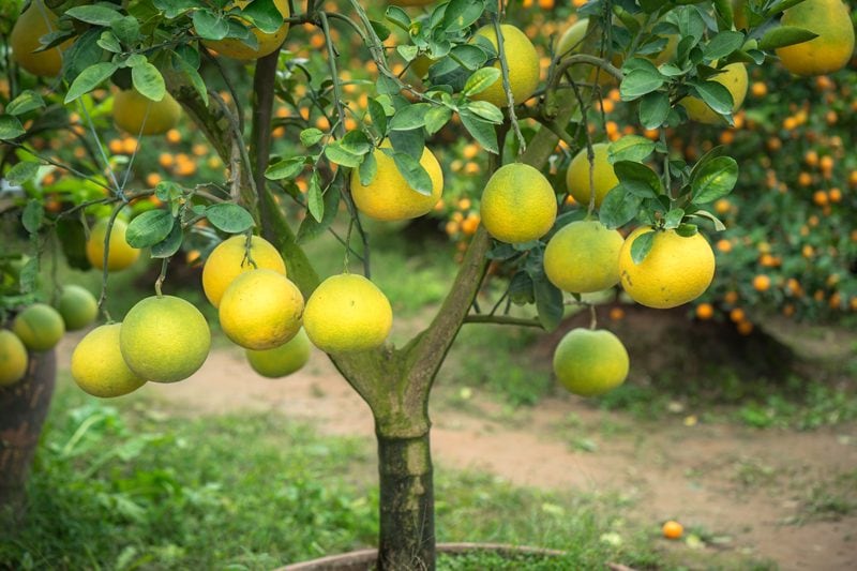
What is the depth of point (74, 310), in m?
2.61
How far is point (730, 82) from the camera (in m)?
1.48
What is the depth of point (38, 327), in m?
2.43
